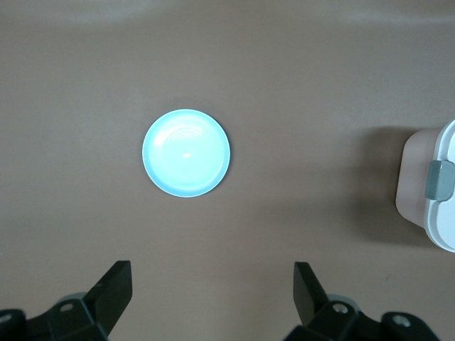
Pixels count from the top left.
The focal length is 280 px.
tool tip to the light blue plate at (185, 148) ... 45 cm
